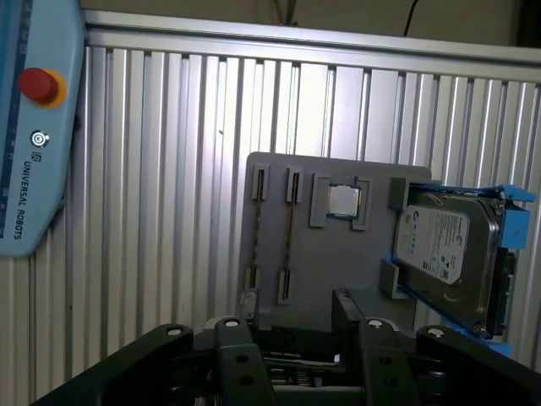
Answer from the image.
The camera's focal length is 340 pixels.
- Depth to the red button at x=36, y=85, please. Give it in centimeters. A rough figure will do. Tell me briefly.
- Approximately 30 cm.
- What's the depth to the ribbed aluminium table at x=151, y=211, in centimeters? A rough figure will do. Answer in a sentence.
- The camera is 37 cm from the ribbed aluminium table at x=151, y=211.
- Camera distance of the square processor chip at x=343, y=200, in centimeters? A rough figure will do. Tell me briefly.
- Close to 36 cm.
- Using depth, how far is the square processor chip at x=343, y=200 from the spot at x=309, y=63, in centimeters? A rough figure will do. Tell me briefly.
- Close to 15 cm.
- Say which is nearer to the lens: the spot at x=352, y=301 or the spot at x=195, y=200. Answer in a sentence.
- The spot at x=352, y=301 is closer.
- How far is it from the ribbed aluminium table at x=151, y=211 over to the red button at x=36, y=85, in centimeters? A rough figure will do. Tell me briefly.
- About 16 cm.
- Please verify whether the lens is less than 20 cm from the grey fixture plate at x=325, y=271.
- No
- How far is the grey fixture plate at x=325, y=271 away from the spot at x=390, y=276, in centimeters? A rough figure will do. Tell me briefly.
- About 7 cm.
